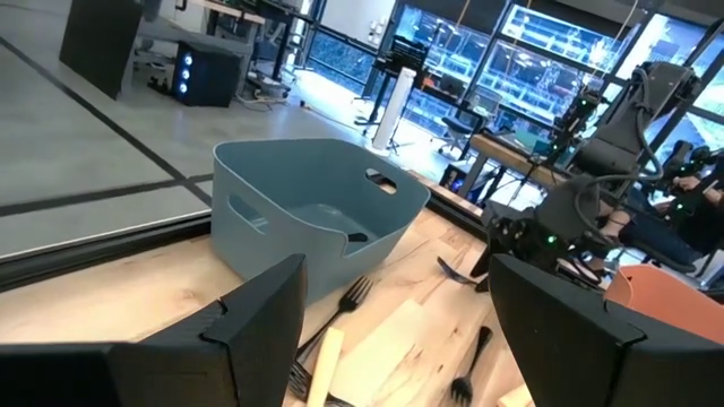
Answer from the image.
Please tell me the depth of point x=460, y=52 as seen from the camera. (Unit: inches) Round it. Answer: 157 inches
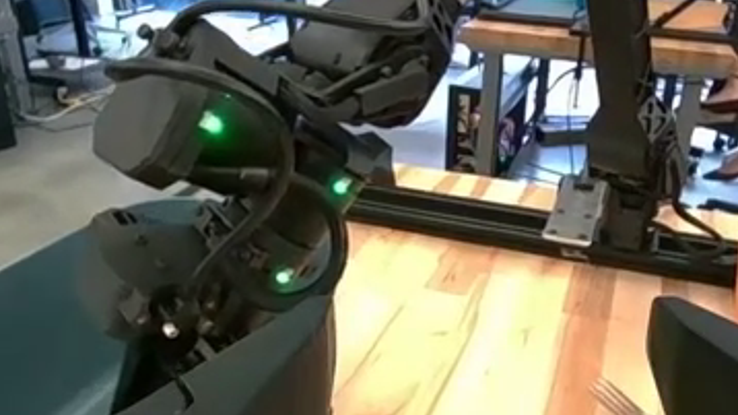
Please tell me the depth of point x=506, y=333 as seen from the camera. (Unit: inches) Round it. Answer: 22 inches
